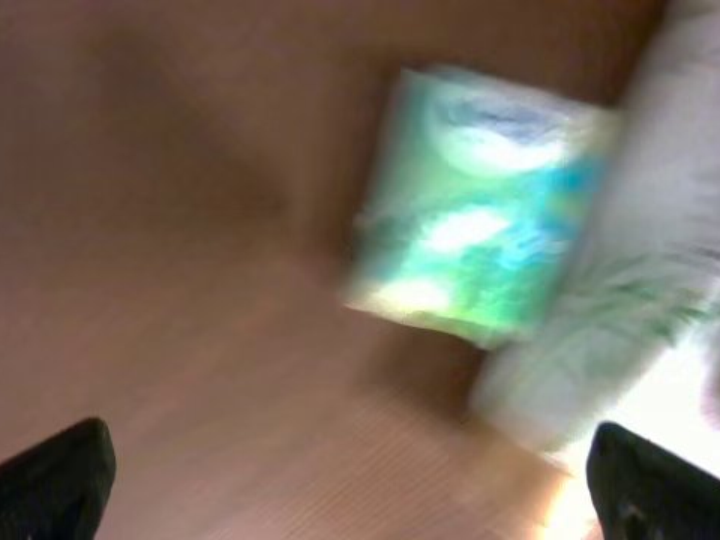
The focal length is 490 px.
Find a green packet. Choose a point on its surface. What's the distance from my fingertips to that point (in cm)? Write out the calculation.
Where the fingertips would meet: pixel (347, 447), depth ≈ 9.5 cm
Green packet: pixel (494, 147), depth ≈ 14.2 cm
Ahead = object depth - fingertip depth = 14.2 - 9.5 = 4.7 cm
Right of the fingertips ≈ 4.3 cm
Down from the fingertips ≈ -7.0 cm
Total distance = sqrt(ahead^2 + right^2 + down^2) = sqrt(4.7^2 + 4.3^2 + (-7.0)^2) = 9.5 cm
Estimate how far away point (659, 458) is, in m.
0.076
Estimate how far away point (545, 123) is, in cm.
14.3
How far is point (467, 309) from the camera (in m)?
0.153
